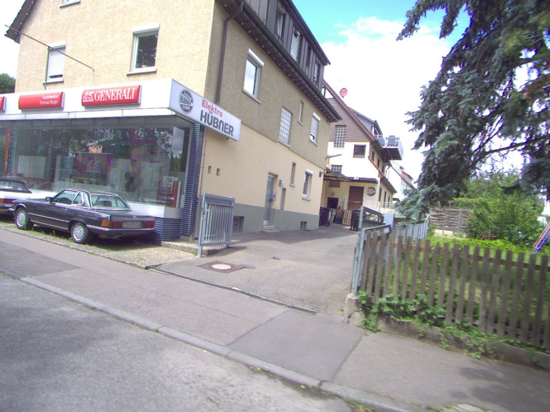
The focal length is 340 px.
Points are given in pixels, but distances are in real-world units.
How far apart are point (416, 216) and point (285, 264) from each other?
316cm

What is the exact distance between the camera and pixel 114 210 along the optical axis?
346 inches

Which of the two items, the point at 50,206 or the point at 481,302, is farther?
the point at 50,206

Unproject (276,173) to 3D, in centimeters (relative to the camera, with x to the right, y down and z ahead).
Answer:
(4, -137, 1497)

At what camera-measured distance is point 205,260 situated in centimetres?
791

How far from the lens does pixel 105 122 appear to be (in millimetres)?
11072

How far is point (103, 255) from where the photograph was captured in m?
7.27

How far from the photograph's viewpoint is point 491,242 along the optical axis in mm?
20095

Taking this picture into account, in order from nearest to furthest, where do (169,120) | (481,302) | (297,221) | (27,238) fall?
(481,302) → (27,238) → (169,120) → (297,221)

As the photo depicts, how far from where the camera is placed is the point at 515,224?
2035cm

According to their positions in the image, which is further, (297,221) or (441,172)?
(297,221)

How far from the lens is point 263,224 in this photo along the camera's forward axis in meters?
14.2

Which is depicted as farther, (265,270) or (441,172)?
(265,270)

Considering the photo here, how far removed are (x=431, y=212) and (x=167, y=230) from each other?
6.77 metres

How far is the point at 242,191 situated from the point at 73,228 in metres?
5.79

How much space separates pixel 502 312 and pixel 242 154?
9.41 metres

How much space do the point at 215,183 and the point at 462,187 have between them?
6.94m

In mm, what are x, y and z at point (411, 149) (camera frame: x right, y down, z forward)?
(2899, -1146, 7327)

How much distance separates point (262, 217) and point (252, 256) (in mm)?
5109

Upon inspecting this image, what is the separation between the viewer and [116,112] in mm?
10394

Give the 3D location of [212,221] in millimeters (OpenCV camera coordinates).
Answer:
(-1602, 375, 8591)

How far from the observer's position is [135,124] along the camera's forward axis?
10791 mm

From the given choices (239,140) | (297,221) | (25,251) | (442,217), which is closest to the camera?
(25,251)
